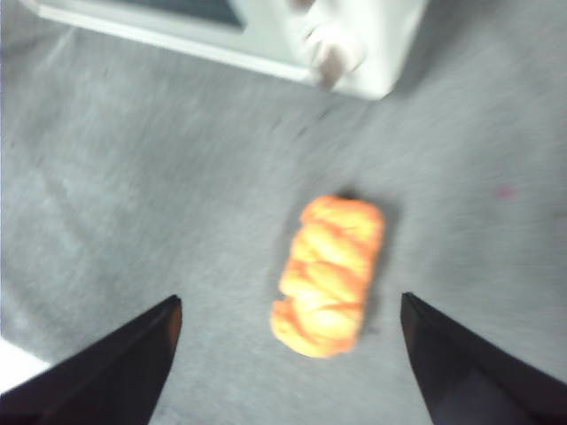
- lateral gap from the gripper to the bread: 25 millimeters to the right
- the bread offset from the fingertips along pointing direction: 125 millimeters
